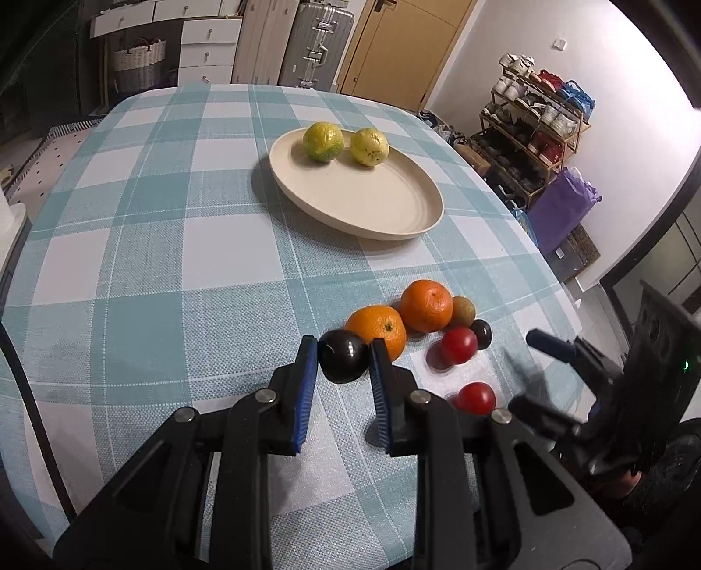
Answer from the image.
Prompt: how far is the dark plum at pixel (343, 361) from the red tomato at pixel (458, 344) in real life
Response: 10.4 cm

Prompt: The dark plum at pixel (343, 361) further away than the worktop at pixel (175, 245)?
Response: No

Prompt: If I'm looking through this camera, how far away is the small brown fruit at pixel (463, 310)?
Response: 20.0 cm

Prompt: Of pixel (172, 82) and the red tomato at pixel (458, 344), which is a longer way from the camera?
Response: Pixel (172, 82)

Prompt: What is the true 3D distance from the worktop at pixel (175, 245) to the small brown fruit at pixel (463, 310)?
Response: 23.5 cm

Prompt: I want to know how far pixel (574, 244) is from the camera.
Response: 117.0 cm

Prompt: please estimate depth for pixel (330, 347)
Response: 12.0 cm

